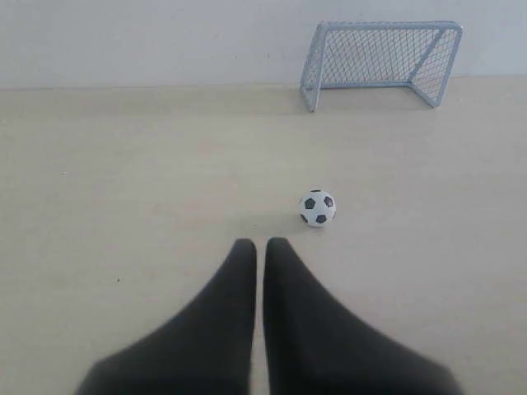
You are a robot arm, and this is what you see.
* **L/R of the soccer ball w.r.t. gripper:** Right
* **the soccer ball axial distance ahead of gripper:** 24.1 cm
